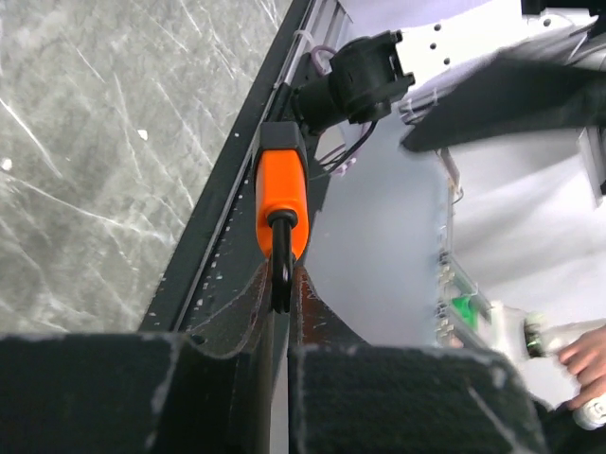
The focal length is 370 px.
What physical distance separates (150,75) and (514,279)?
61.73 inches

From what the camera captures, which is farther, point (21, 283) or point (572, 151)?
point (572, 151)

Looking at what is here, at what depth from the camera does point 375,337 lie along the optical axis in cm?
54.2

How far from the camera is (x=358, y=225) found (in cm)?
56.3

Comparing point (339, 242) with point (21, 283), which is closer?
point (21, 283)

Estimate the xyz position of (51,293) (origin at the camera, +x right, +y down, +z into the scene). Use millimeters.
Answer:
(-172, 44, 252)

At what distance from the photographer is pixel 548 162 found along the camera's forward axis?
0.967m

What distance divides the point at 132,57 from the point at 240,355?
357 mm

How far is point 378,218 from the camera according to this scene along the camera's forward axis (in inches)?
24.22

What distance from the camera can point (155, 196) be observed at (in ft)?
1.064

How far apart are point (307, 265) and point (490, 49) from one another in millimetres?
303

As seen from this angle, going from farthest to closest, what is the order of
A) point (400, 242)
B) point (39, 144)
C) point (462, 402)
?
point (400, 242), point (39, 144), point (462, 402)

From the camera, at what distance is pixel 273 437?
0.290 ft

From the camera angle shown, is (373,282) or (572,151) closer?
(373,282)

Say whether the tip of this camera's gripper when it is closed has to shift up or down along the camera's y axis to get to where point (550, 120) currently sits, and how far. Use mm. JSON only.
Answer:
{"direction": "up", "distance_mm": 62}

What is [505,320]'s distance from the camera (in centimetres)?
89.8

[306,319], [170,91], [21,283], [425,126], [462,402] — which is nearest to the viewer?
[462,402]

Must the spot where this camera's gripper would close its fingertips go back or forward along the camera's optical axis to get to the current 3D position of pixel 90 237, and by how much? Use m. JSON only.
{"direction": "forward", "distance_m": 0.128}

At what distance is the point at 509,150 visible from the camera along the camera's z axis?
37.82 inches

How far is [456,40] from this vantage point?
14.70 inches

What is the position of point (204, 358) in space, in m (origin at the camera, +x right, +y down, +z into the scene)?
(-0.011, 0.014, 0.041)

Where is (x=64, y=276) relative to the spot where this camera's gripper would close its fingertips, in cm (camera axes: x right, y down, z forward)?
(-16.2, 1.6, 11.1)

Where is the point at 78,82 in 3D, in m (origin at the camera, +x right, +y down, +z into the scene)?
(-0.178, -0.117, 0.292)

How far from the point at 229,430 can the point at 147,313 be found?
0.271 m

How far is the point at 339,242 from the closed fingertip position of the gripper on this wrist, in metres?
0.372

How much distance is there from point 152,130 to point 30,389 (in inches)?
13.33

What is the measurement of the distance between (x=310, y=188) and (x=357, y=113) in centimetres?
11.4
